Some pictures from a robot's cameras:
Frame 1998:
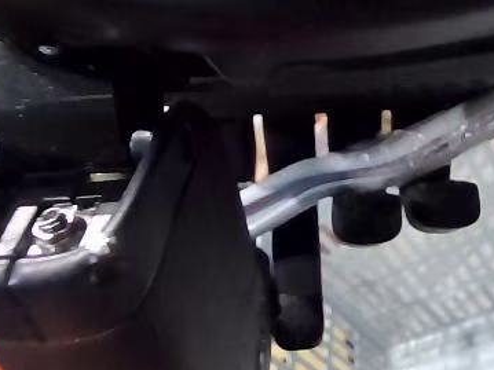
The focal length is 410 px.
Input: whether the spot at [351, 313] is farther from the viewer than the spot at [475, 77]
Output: Yes
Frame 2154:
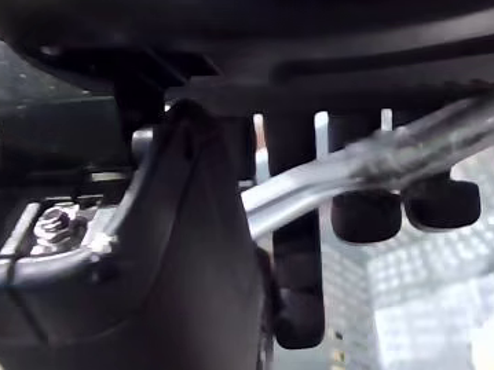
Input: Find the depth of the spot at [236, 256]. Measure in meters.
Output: 0.077 m
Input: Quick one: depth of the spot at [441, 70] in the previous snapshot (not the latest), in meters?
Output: 0.060 m
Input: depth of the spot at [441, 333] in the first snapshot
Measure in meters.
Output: 0.367 m
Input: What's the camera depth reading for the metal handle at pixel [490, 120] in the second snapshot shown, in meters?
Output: 0.098 m
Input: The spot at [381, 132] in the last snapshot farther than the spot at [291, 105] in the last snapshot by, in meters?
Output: 0.030 m
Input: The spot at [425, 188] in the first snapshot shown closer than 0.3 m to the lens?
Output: Yes
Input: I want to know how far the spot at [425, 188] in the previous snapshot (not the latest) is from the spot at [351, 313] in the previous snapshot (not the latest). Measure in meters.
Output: 0.293 m
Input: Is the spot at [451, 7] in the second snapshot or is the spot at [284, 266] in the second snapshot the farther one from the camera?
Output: The spot at [284, 266] in the second snapshot
